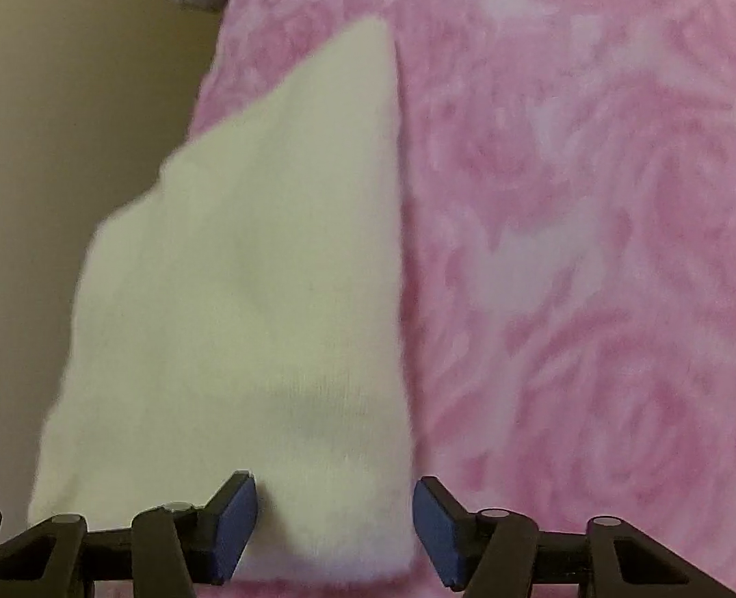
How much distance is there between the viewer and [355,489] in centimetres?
17.6

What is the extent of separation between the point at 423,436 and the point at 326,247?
91mm

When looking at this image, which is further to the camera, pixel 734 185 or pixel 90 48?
pixel 90 48

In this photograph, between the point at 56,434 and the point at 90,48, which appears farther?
the point at 90,48

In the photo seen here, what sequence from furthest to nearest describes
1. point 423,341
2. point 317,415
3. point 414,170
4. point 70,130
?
point 70,130 > point 414,170 > point 423,341 > point 317,415

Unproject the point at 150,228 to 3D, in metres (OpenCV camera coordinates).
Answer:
(-0.149, -0.053, 0.332)

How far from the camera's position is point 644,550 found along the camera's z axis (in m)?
0.075

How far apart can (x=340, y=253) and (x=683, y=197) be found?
14.8cm

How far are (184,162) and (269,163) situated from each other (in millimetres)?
108

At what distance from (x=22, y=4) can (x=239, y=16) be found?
47.21 inches

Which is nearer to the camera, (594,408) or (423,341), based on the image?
(594,408)

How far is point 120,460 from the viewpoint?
9.12 inches

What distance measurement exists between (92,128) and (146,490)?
4.622ft

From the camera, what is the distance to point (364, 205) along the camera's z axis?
9.25 inches

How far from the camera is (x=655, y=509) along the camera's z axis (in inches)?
5.62

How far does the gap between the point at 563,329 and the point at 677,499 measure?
0.077m

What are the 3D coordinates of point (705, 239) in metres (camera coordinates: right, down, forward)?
(0.129, -0.028, 0.165)

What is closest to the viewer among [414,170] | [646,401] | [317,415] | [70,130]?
[646,401]

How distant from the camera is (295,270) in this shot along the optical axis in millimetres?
225

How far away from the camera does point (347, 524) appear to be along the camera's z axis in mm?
171

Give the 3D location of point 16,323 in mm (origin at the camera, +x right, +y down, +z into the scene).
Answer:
(-811, 28, 983)

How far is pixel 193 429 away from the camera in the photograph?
213 mm

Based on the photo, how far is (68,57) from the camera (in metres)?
1.233
